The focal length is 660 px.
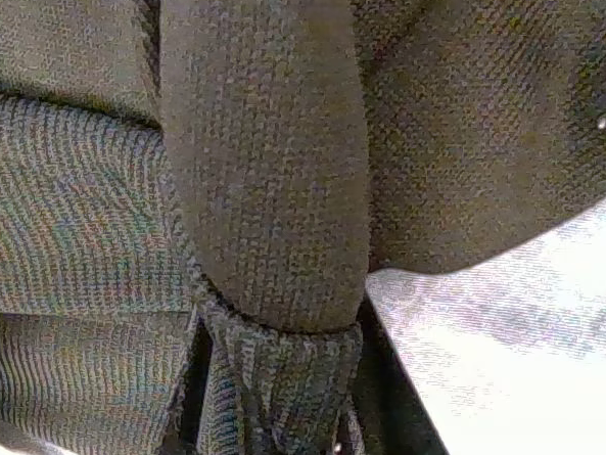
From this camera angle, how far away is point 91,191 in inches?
5.27

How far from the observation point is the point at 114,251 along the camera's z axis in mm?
138

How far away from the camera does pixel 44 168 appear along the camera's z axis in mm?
132

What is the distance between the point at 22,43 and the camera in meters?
0.123

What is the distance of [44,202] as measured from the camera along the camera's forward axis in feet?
0.456

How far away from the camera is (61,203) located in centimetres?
13.8

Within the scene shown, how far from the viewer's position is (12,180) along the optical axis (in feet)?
0.454
